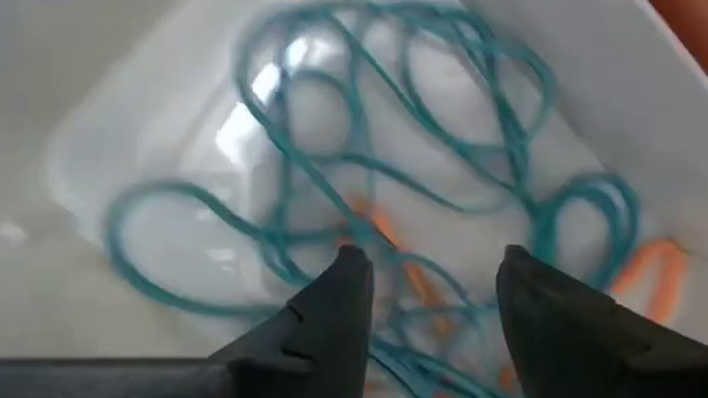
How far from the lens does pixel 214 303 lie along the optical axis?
0.455ft

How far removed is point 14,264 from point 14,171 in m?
0.027

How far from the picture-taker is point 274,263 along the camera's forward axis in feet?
0.450

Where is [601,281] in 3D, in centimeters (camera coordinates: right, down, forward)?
(8.0, 2.7, 14.0)

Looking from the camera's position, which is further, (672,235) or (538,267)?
(672,235)

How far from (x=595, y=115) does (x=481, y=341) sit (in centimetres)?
7.8

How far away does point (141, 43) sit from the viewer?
0.423ft

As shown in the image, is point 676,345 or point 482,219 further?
point 482,219

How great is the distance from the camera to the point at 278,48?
0.130 m

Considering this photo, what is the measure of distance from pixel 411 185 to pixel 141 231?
0.080 m

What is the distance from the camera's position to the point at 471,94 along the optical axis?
132 mm

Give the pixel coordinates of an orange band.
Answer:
(419, 282)

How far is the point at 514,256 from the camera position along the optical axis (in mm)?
95

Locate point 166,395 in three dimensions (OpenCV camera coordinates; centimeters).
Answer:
(-1.5, 1.6, 3.7)

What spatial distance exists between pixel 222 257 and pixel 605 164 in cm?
12.1

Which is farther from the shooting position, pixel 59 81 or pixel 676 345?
pixel 59 81

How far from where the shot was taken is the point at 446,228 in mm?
137

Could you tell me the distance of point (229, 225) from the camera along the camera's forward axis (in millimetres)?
135
